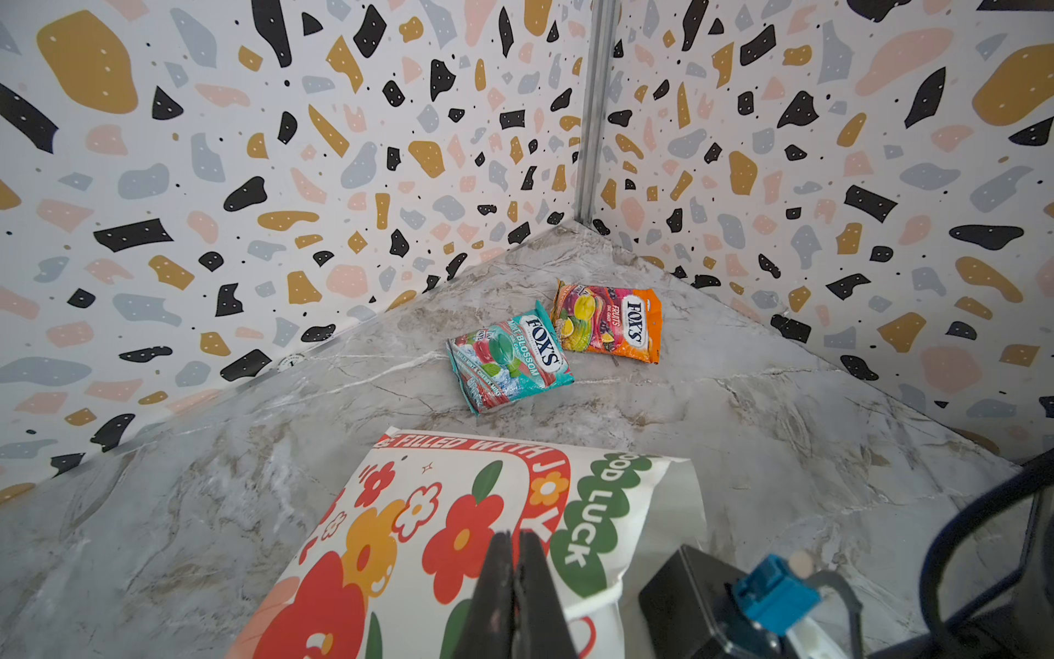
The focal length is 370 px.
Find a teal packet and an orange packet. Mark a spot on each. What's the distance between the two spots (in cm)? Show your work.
Teal packet: at (506, 360), depth: about 47.6 cm
Orange packet: at (609, 321), depth: about 52.6 cm
Difference in the image plane: about 15.3 cm
Depth difference = 52.6 - 47.6 = 5.0 cm
Straight-line distance = sqrt(difference in the image plane^2 + depth difference^2) = sqrt(15.3^2 + 5.0^2) = 16.1 cm
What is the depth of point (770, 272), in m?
0.589
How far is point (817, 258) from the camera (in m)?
0.532
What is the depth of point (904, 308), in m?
0.482
